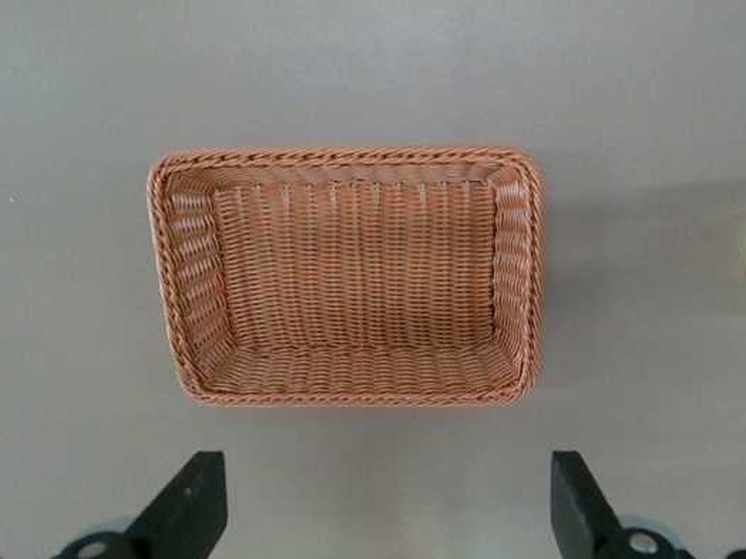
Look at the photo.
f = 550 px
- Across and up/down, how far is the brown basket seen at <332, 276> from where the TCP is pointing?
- 8.2 centimeters to the left and 0.6 centimeters up
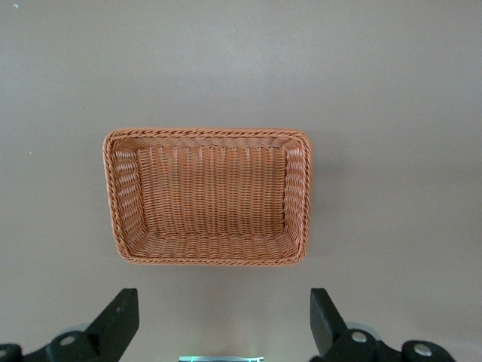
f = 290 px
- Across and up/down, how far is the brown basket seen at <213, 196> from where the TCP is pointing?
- 4.7 centimeters to the left and 0.5 centimeters up
